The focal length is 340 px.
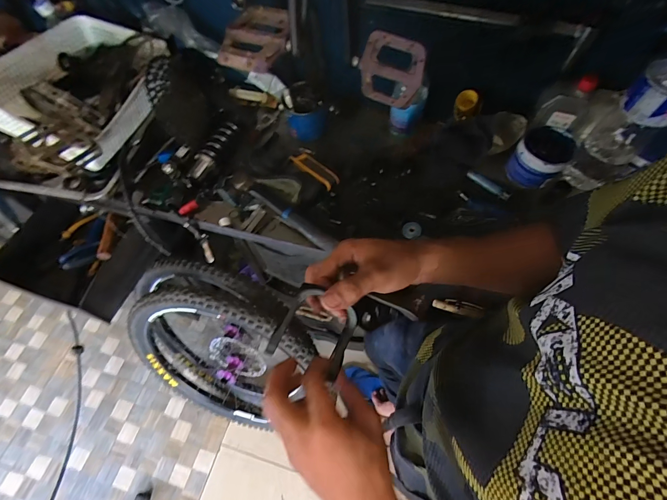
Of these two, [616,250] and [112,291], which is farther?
[112,291]

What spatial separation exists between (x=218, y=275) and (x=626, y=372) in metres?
0.852

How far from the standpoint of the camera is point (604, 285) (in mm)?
229

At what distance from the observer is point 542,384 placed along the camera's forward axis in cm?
24.7

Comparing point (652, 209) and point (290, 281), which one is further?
point (290, 281)

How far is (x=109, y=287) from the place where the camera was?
2.800ft

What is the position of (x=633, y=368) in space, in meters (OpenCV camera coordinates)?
(0.170, 0.068, 0.191)

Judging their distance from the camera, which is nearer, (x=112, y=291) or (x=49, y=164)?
(x=49, y=164)

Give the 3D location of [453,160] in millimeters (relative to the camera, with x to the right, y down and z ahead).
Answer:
(248, -186, 698)

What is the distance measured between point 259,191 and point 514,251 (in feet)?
1.630

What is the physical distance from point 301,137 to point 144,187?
14.61 inches

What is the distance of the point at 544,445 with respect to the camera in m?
0.225

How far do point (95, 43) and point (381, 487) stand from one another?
1.069 metres

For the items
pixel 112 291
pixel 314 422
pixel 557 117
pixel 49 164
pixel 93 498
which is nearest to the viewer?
pixel 314 422

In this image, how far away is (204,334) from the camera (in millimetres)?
1336

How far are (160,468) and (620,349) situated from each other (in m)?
1.491

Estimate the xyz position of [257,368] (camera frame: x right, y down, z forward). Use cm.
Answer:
(-25.8, 40.4, 114.6)

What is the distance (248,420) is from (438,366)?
40.94 inches

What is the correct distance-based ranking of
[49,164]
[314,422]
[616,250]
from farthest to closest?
[49,164] → [314,422] → [616,250]

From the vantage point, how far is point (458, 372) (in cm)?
36.5

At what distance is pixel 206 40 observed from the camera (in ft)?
2.401

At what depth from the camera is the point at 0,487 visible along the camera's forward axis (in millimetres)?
1206

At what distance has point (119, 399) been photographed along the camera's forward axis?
1380 mm
